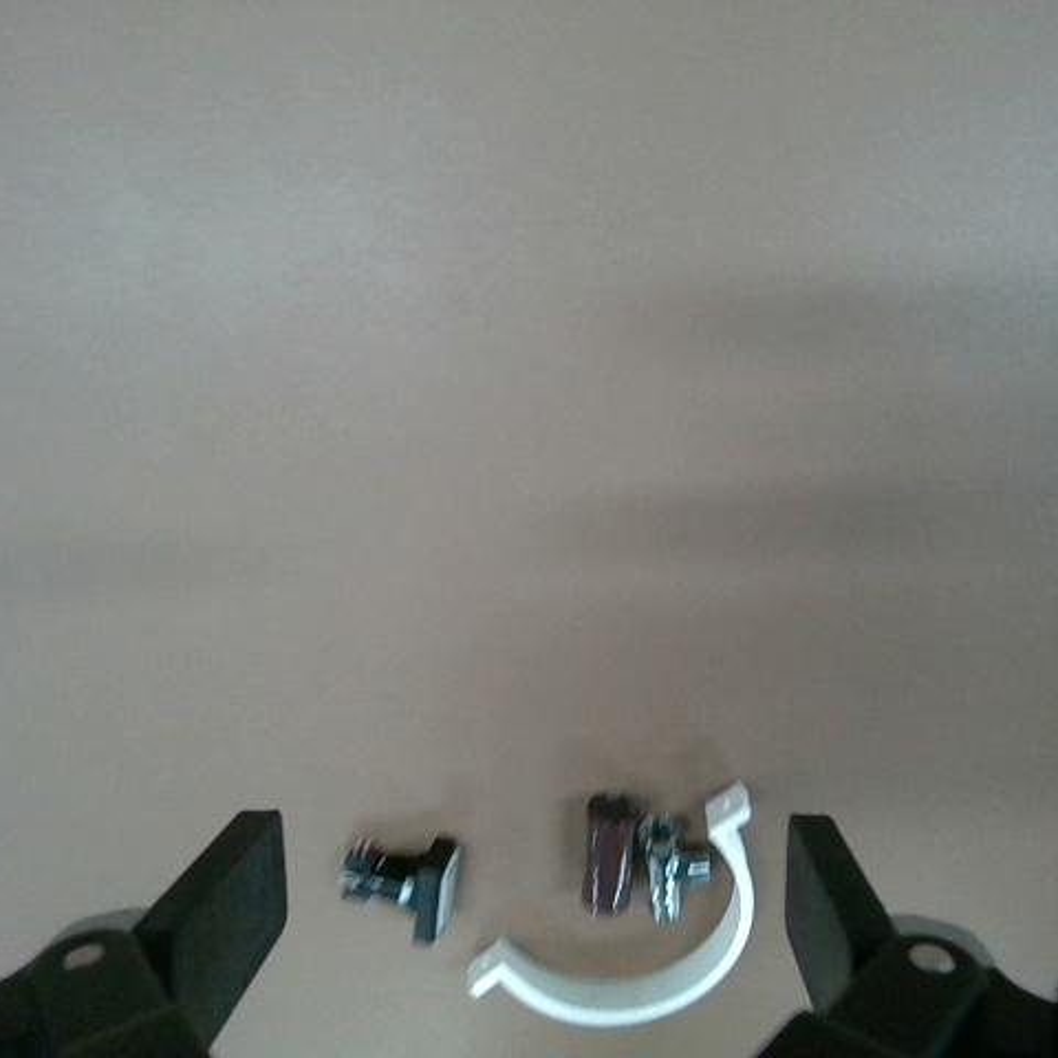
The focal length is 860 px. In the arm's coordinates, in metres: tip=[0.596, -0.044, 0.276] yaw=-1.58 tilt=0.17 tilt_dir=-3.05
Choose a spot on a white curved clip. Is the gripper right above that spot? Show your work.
White curved clip: pixel (585, 1001)
Going straight down, the gripper lands at: (557, 520)
Error right in the picture ≈ 0.007 m
Error up in the picture ≈ -0.297 m
Picture right, in the arm's axes = (cos(yaw), sin(yaw)) = (cos(-1.58), sin(-1.58)) = (-0.009, -1.000)
Picture up, in the arm's axes = (-sin(yaw), cos(yaw)) = (1.000, -0.009)
Move = error right × picture right + error up × picture up = 0.007 × (-0.009, -1.000) + (-0.297) × (1.000, -0.009) = (-0.297, -0.004) m
Target = tip + move = (0.596, -0.044) + (-0.297, -0.004) = (0.299, -0.048) m
Distance to move = √((-0.297)² + (-0.004)²) = 0.297 m
Lined up (within 0.02 m)? 0.297 ≥ 0.02, so no
